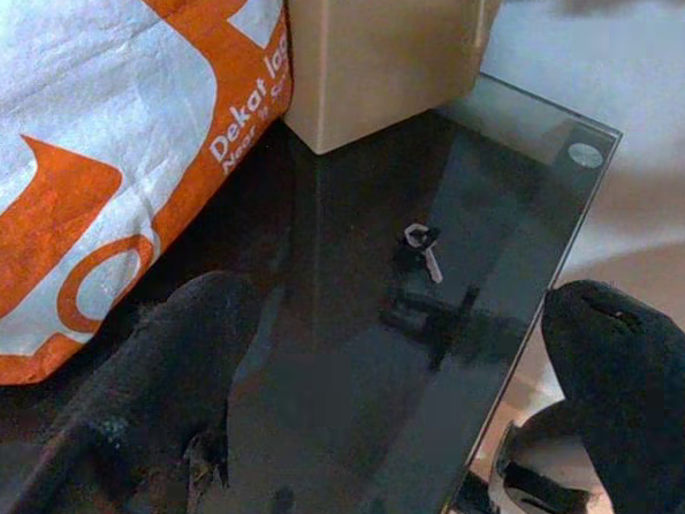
Any idea how far the surface at (584,48) is from the surface at (456,470)?

Approximately 38.1 centimetres.

Of the surface at (651,168) and the surface at (456,470), which one is farther from the camera?

The surface at (651,168).

The surface at (27,293) is how far from the camera?

Approximately 20.8 centimetres.

In this picture, how far from the camera is the surface at (584,48)?

Approximately 41.8 centimetres.

I'd like the distance from the camera to the surface at (213,301).

Approximately 8.3 centimetres.

